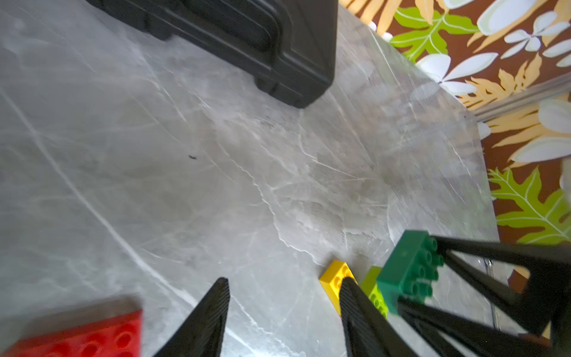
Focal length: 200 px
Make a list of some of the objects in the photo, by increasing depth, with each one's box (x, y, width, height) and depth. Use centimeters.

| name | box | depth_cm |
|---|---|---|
| red toy brick | [2, 311, 140, 46] | 12.7 |
| lime green toy brick | [376, 230, 67, 84] | 14.9 |
| black plastic case | [87, 0, 251, 108] | 18.9 |
| yellow toy brick | [319, 260, 36, 56] | 21.8 |

